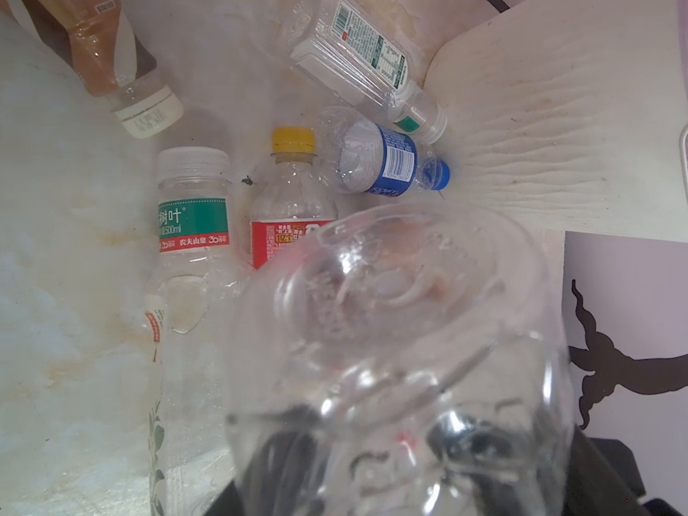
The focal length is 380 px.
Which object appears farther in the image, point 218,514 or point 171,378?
point 171,378

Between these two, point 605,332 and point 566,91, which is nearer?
point 566,91

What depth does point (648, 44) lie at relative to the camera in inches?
7.98

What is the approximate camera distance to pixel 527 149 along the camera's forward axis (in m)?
0.300

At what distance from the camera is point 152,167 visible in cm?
27.1

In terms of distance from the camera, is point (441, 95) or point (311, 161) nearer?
point (311, 161)

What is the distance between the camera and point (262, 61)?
30.1 centimetres

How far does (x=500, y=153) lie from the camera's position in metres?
0.323

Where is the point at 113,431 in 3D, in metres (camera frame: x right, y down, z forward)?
(-0.132, 0.094, 0.274)

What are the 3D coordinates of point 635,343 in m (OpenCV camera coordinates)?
(0.499, 0.140, 0.587)

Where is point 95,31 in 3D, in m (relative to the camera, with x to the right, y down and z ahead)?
(-0.123, -0.109, 0.213)

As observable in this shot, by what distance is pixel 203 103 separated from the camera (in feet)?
0.925

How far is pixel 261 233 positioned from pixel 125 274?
0.267ft

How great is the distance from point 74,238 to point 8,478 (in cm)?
11.8

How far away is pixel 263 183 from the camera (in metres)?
0.310

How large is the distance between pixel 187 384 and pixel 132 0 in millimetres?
233

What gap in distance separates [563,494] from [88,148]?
0.280m

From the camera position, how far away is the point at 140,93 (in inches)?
9.19

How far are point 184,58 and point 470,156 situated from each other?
0.247 metres

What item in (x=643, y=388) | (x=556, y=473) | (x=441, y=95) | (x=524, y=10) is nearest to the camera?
(x=556, y=473)

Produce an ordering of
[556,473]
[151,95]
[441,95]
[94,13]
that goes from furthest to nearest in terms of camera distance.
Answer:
1. [441,95]
2. [151,95]
3. [94,13]
4. [556,473]

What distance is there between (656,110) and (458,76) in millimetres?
188

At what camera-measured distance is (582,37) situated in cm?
24.2
